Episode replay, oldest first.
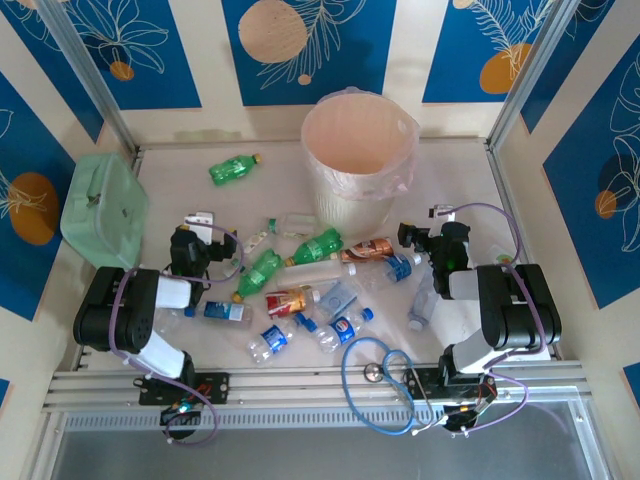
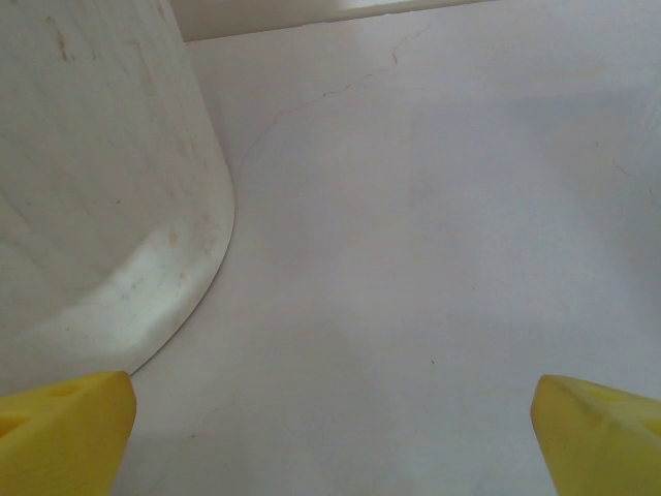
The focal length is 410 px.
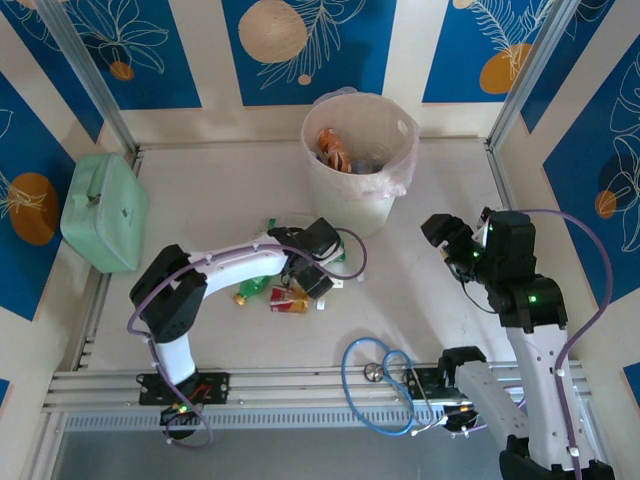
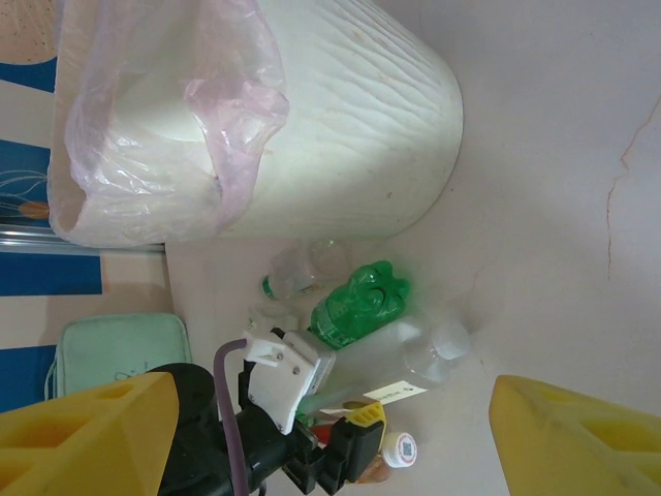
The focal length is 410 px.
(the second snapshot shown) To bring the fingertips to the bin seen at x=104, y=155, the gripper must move 70 mm to the left, 42 mm up and 54 mm forward.
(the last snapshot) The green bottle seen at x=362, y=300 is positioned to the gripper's right.
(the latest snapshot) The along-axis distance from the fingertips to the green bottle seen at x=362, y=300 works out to 269 mm.
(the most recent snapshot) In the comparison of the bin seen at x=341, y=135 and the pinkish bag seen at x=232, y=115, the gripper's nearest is the pinkish bag.
